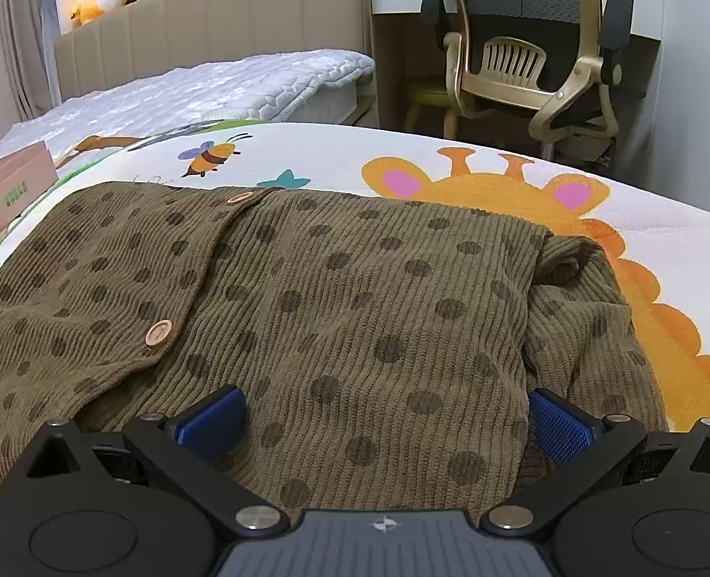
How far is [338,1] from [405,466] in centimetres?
131.6

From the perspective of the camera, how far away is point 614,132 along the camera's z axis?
885mm

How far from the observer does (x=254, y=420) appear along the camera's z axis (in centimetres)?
13.5

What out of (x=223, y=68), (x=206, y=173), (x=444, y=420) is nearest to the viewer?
(x=444, y=420)

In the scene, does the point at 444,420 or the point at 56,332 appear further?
the point at 56,332

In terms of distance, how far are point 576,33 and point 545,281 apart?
99.2 centimetres

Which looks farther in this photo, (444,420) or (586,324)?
(586,324)

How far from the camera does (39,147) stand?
0.454m

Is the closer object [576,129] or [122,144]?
[122,144]

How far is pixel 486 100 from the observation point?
1.056m

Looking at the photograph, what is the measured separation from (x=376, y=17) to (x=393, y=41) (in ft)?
0.428

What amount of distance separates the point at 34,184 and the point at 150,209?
40.4 centimetres

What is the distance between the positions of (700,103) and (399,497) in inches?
46.50

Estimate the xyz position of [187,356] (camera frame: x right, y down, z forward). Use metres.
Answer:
(-0.063, 0.025, 0.153)

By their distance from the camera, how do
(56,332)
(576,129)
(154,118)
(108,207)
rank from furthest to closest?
(576,129) > (154,118) > (108,207) > (56,332)

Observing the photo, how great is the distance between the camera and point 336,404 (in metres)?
0.126

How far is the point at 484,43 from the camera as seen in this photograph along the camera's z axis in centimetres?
99.5

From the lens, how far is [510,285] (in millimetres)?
153

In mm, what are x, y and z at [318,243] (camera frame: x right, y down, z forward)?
(-15, -19, 180)

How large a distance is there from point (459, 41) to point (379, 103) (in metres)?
0.371

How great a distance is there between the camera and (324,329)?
0.150 m

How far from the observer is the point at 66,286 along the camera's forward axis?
0.604 feet

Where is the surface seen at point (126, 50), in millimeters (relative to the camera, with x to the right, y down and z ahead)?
(-899, -913, 1310)
